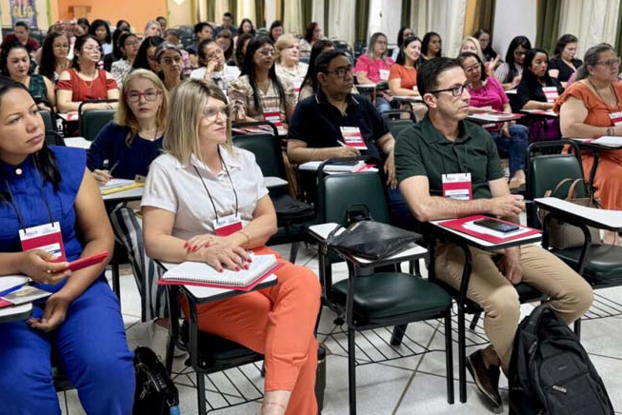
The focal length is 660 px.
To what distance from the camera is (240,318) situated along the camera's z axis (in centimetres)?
217

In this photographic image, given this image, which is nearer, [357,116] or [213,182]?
[213,182]

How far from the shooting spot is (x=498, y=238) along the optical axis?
91.4 inches

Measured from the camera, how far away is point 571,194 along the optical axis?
3.09m

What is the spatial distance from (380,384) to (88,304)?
1226 mm

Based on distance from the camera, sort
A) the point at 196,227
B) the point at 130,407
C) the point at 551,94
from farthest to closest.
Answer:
1. the point at 551,94
2. the point at 196,227
3. the point at 130,407

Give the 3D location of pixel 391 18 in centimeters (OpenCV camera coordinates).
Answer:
(155, -367, 1260)

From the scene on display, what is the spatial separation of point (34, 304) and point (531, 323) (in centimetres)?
165

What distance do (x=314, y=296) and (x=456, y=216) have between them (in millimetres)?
747

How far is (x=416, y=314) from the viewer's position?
7.77 feet

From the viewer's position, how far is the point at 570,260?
282cm

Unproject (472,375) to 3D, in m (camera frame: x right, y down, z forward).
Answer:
(0.65, 0.67, 2.63)

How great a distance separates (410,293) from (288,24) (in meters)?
15.1

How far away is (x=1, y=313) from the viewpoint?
1707mm

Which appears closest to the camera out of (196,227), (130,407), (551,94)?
(130,407)

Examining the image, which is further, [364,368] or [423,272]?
[423,272]

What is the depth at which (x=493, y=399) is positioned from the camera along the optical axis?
99.2 inches

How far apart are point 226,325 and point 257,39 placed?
315 centimetres

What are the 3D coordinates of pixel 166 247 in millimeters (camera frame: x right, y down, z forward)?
(-481, 134, 2276)

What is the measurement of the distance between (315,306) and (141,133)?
57.2 inches

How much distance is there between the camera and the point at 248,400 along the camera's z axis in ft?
8.41

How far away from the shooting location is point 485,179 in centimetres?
284

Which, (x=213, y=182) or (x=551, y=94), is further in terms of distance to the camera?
(x=551, y=94)
